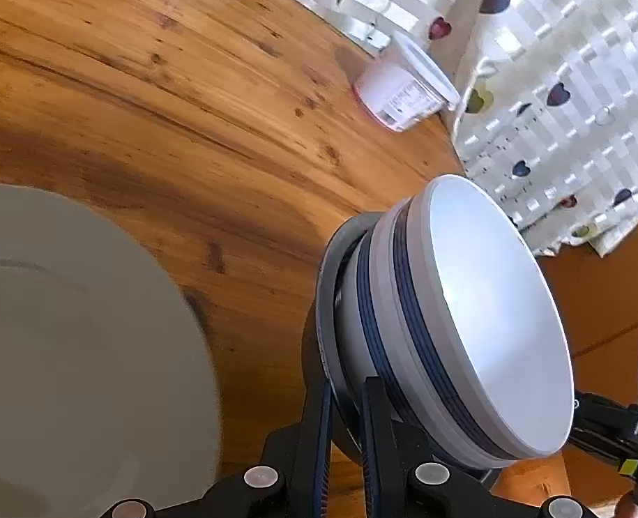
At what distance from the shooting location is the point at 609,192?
88.1 cm

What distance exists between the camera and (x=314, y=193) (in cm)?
32.6

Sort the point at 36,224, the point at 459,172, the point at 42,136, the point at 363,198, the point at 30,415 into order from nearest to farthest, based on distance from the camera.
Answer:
the point at 30,415 < the point at 36,224 < the point at 42,136 < the point at 363,198 < the point at 459,172

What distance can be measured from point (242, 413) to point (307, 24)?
0.528 meters

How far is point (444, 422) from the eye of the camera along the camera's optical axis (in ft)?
0.374

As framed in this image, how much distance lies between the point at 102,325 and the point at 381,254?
4.04 inches

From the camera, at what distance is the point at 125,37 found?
0.868 feet

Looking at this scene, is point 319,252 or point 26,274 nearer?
point 26,274

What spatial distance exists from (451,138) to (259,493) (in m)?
0.738

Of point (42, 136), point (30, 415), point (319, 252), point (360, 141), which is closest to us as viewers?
point (30, 415)

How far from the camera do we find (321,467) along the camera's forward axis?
8.2cm

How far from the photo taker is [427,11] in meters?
0.635

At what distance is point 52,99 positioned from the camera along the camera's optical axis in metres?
0.198

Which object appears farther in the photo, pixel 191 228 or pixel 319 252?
pixel 319 252

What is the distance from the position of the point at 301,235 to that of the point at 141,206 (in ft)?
0.373

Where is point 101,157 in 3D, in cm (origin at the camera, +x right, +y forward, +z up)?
(-11.8, 20.6, 5.6)

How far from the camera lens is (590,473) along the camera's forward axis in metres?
0.840

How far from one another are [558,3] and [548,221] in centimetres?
62.2

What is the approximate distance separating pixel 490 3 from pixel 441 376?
679 millimetres

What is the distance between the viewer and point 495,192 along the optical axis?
1059 mm

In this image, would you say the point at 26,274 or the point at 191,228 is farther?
the point at 191,228

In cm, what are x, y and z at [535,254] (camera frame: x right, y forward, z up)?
(58.9, 106.5, 1.9)

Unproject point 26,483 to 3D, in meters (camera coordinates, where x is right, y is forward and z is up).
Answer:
(-0.094, 0.098, -0.069)
